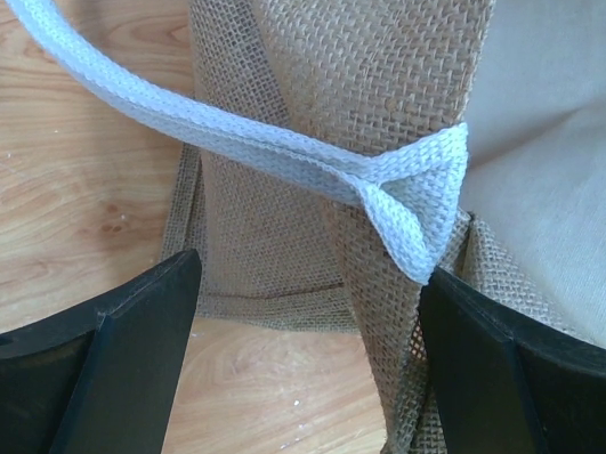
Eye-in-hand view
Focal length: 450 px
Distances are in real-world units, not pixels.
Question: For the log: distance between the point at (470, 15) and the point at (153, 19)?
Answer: Just about 21.1 centimeters.

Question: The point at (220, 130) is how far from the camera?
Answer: 12.0 centimeters, roughly.

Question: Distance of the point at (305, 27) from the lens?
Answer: I'd estimate 13.5 centimeters.

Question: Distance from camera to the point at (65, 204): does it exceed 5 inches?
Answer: yes

